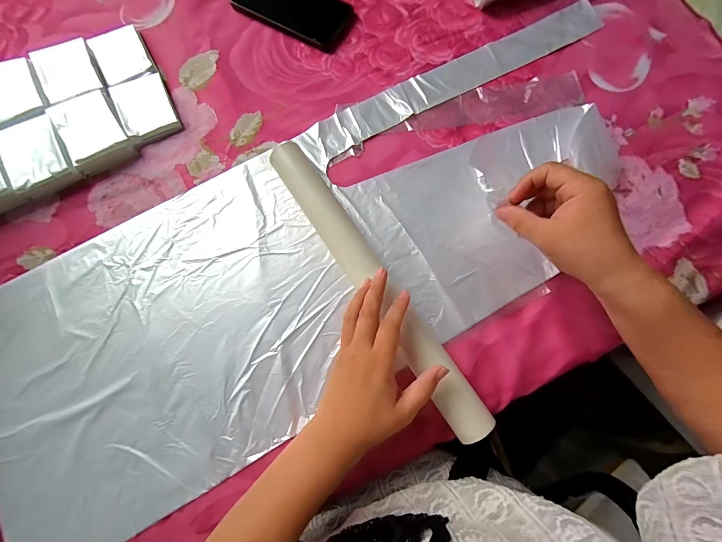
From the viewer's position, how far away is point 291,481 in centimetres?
23.6

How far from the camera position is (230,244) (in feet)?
1.191

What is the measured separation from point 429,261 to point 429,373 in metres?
0.134

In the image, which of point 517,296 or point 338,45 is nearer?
point 517,296

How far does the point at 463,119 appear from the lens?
39.5cm

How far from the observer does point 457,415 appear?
0.954 ft

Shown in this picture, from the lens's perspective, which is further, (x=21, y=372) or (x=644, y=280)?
(x=21, y=372)

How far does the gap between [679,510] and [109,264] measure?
547mm

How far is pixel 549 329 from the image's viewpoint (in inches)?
13.19

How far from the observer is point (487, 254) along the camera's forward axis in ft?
1.167

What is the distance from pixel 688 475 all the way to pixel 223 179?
19.94 inches

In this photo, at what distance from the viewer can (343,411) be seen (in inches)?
10.05

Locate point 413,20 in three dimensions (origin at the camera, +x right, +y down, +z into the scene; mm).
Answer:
(72, -340, 424)

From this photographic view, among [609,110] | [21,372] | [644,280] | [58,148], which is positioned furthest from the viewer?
[609,110]

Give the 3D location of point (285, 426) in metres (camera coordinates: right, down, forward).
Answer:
(-0.078, 0.160, 0.320)

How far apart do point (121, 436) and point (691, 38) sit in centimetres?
81.7

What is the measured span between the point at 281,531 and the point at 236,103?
0.454 m

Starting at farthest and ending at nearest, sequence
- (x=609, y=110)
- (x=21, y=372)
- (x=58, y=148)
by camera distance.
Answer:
(x=609, y=110) → (x=58, y=148) → (x=21, y=372)

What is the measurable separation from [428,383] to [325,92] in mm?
373

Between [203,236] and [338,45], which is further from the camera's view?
[338,45]

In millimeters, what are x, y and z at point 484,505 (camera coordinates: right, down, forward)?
(102, 193, 257)

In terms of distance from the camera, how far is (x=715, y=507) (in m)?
0.203

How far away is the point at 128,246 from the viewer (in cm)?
35.9
